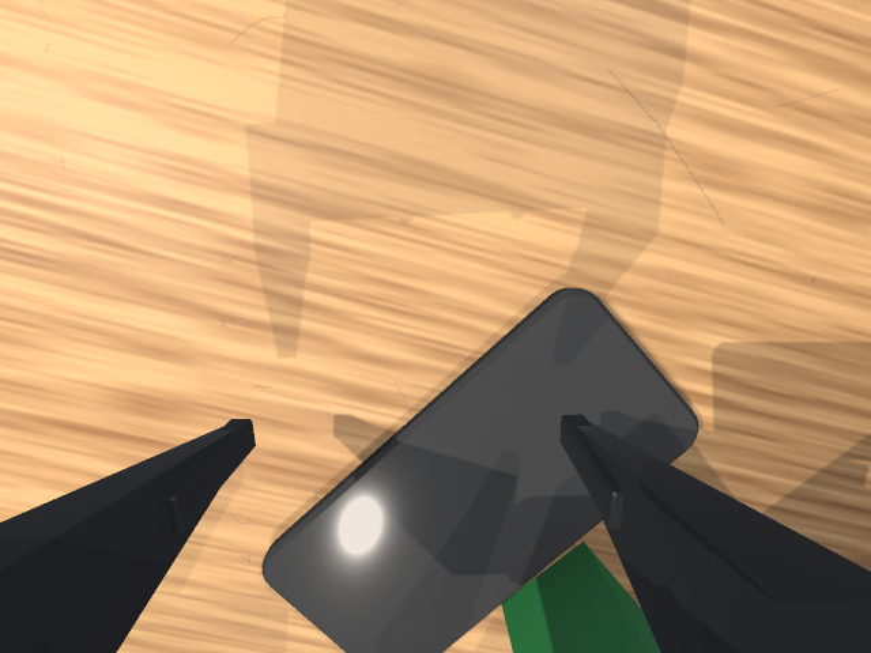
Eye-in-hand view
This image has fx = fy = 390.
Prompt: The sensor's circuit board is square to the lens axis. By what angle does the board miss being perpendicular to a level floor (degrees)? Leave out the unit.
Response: 81

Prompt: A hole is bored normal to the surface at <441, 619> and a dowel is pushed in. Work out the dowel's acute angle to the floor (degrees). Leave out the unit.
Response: 90

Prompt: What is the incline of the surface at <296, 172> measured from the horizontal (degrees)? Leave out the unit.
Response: 0

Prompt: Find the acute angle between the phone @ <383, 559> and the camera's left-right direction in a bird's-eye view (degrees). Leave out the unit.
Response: 42

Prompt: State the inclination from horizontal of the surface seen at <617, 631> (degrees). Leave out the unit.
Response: 90

